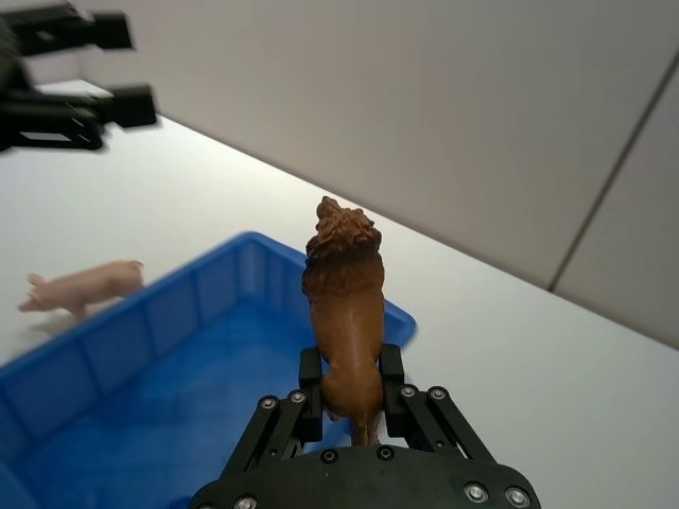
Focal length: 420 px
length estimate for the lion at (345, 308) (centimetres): 7.9
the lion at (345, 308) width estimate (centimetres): 2.8
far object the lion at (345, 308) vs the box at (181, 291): box
